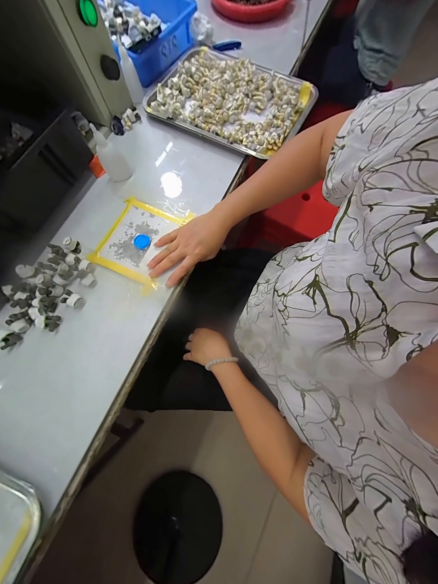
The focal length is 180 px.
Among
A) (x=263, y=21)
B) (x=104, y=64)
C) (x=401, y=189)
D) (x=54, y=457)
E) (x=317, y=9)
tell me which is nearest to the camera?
(x=401, y=189)

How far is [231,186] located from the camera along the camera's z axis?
399 mm

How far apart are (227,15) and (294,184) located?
0.685 meters

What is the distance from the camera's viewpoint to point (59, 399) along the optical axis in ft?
0.929

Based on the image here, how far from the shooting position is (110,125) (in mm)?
416

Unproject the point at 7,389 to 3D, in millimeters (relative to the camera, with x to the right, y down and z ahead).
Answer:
(-323, 149, 282)

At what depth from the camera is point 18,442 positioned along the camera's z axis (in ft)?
0.849

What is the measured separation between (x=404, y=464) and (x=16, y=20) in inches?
28.84

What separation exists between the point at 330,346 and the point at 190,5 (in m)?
0.833

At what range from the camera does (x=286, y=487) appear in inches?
10.53

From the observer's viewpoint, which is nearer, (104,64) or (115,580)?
(104,64)

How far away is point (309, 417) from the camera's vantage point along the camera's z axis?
0.594 ft

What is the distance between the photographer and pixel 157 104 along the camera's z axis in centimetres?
42.8

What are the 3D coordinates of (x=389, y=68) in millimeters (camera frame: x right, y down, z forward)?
(694, -911, 751)

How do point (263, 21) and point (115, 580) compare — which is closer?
point (263, 21)

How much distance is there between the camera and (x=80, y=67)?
33.1 cm

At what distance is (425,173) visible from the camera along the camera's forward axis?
127 millimetres

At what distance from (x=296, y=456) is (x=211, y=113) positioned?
0.652 m

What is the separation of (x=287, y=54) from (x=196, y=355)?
0.929m

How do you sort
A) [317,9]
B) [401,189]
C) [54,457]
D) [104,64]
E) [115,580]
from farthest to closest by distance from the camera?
[115,580]
[317,9]
[104,64]
[54,457]
[401,189]

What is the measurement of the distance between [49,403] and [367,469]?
40.0 centimetres

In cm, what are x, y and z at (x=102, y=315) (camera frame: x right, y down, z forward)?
(-20.4, 4.1, 32.4)

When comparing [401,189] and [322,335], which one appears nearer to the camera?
[401,189]
